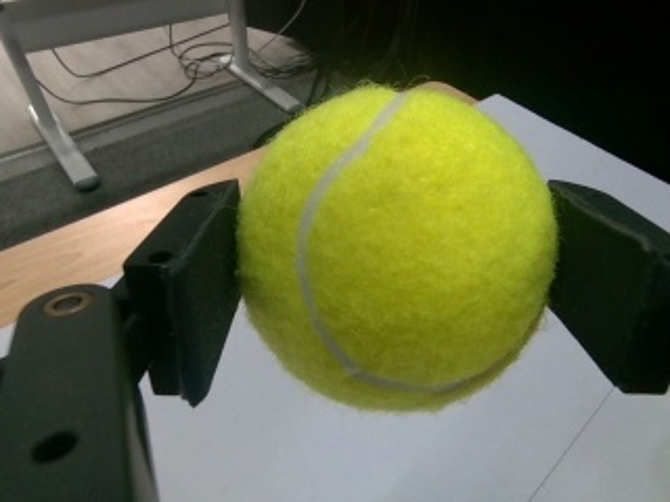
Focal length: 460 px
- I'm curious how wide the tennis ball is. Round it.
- 3 inches.
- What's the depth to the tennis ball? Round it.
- 3 inches.
